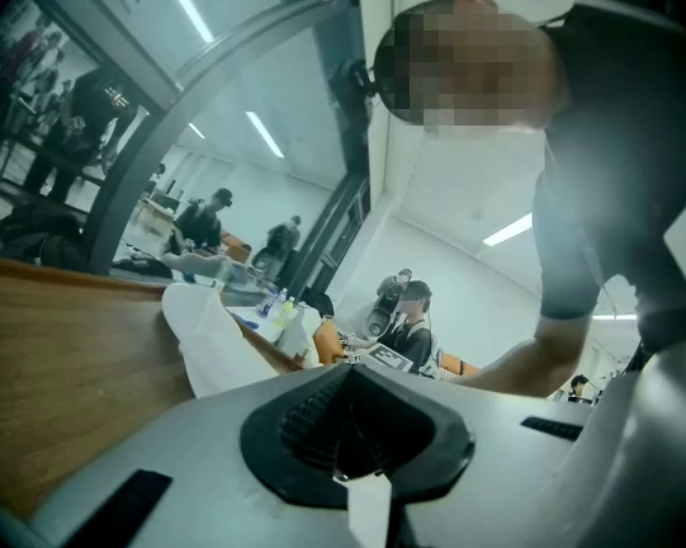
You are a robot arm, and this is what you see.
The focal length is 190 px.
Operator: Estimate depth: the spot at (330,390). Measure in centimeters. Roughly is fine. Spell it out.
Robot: eight centimetres
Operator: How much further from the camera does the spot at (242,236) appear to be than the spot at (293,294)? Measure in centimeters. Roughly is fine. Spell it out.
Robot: two hundred twenty-four centimetres
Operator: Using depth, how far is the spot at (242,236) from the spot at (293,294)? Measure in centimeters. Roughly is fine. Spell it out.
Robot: three hundred ten centimetres
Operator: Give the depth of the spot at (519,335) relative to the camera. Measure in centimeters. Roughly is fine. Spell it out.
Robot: three hundred eight centimetres
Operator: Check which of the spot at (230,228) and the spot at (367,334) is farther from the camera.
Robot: the spot at (230,228)
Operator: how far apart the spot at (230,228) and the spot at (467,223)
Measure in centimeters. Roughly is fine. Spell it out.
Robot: five hundred nine centimetres
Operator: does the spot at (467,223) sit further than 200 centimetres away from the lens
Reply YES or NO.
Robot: YES
